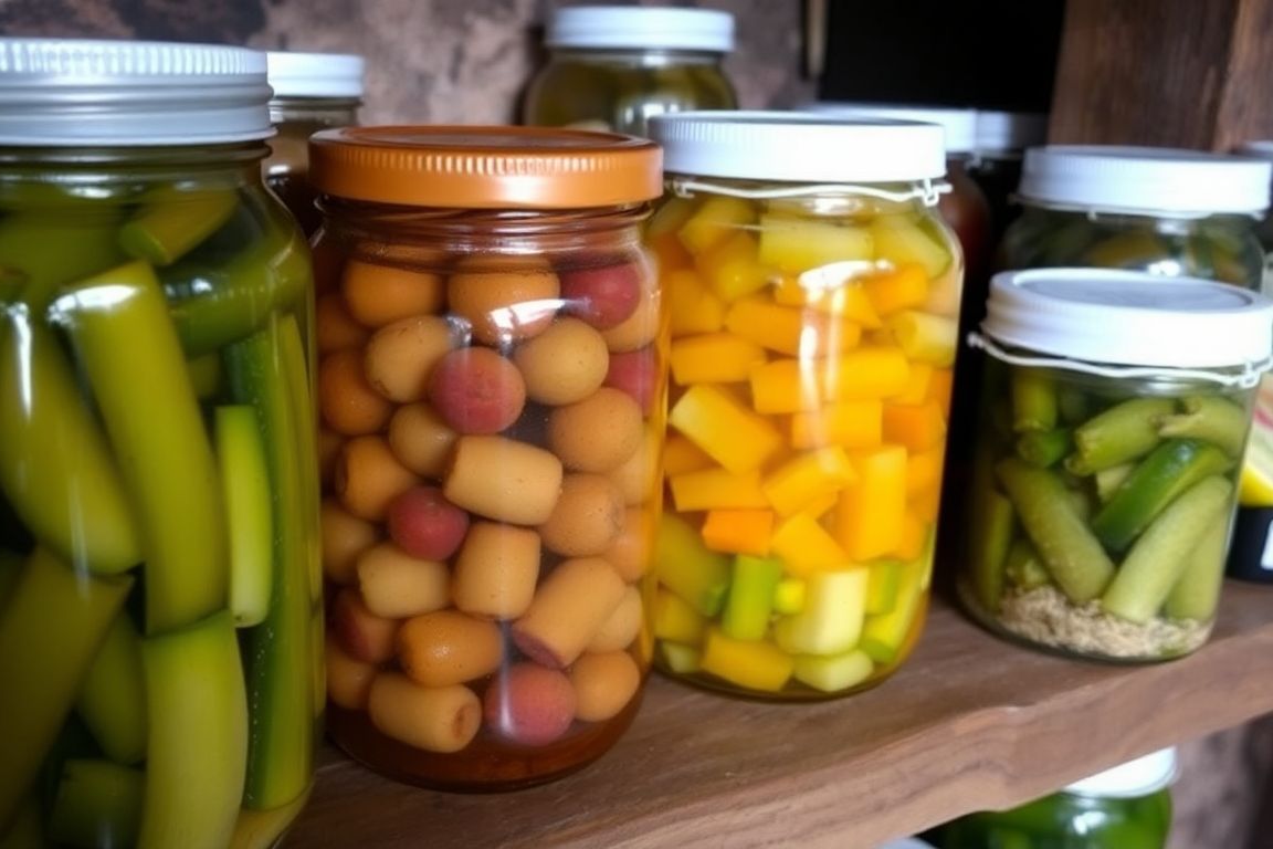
1. how far away is the orange metal jar lid near (485, 165) from the jar with wire bail clamp near (802, 399)
In centimetres, please. Digits only.
12.4
2. Which one is more distant from the lens: the glass jar near (487, 443) or the white jar lid near (33, 90)?
glass jar
3. Is the jar with wire bail clamp near (802, 399) at less than 30cm from the camera? Yes or no?
no
4. Find the depth of the orange metal jar lid near (485, 165). In centimetres, please. Digits only.
44.5
5. Need the farther of point (1061, 716) and point (37, 150) from the camera.
point (1061, 716)
6. Would the green pepper piece near (294, 568) be more than 20cm from the camera in this shot? Yes or no?
yes
